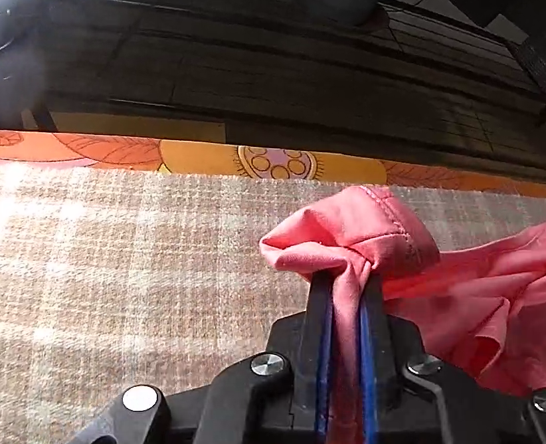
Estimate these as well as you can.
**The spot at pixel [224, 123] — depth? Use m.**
It's roughly 0.783 meters from the lens.

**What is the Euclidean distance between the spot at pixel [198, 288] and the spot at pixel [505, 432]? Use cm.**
Close to 17.5 centimeters.

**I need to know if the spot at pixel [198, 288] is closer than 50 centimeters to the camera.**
yes

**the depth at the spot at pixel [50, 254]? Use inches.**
Approximately 8.0 inches.

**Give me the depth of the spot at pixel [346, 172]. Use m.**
0.284 meters.

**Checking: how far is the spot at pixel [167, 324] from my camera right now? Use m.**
Around 0.199 meters.

